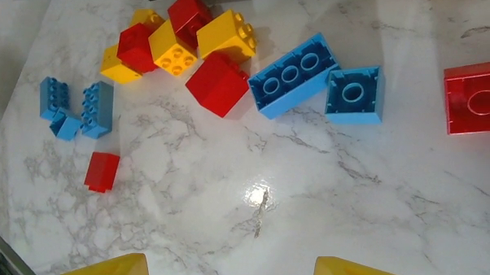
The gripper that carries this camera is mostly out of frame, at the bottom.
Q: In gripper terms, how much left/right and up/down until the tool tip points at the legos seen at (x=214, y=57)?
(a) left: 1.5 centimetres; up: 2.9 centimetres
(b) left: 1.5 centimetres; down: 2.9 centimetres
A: a
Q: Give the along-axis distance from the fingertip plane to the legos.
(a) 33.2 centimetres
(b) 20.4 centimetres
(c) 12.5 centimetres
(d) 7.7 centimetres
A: b
